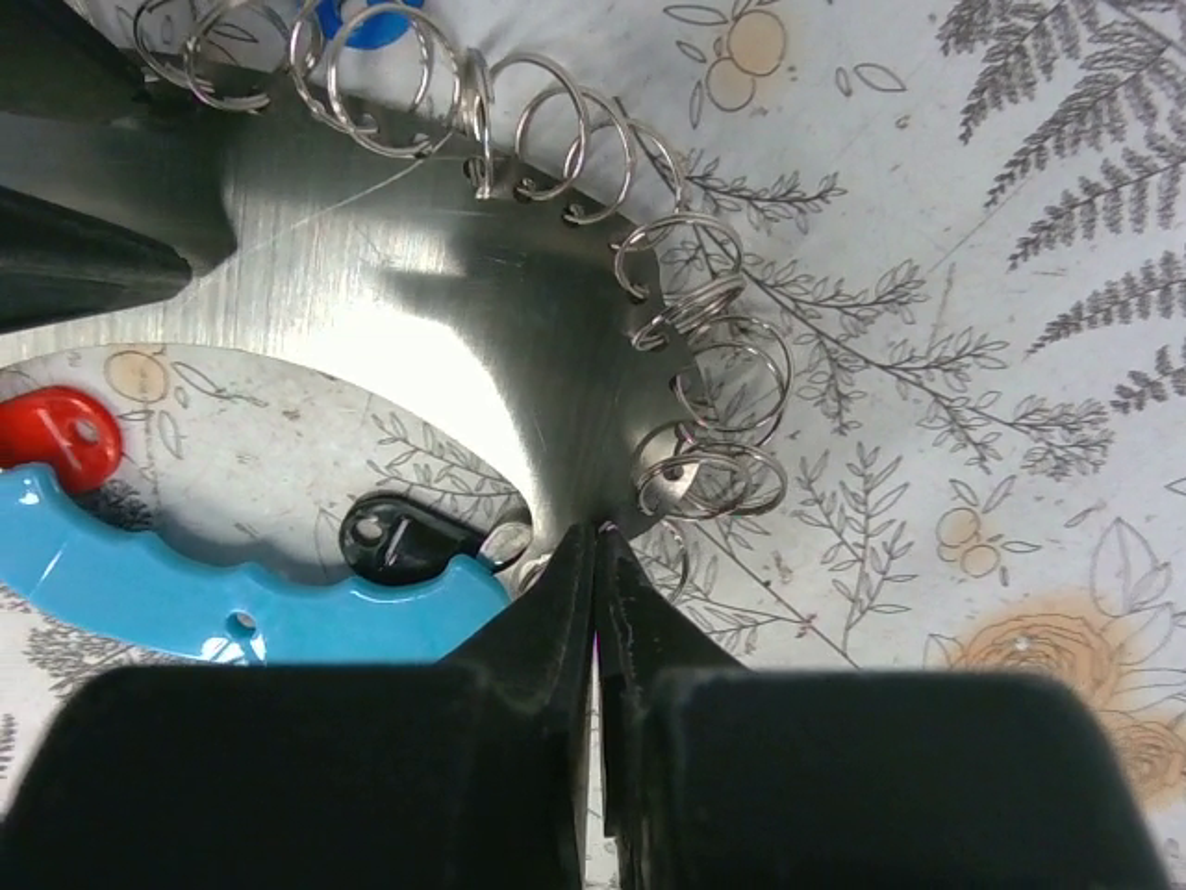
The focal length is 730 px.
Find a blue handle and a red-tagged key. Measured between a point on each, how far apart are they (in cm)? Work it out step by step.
Blue handle: at (113, 583), depth ~ 15.3 cm
Red-tagged key: at (56, 425), depth ~ 15.0 cm
Difference in the image plane ~ 3.5 cm
Depth difference = 15.3 - 15.0 = 0.3 cm
Total distance = sqrt(difference in the image plane**2 + depth difference**2) = sqrt(3.5**2 + 0.3**2) = 3.5 cm
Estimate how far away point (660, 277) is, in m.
0.137
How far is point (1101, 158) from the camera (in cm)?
12.7
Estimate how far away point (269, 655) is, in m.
0.159
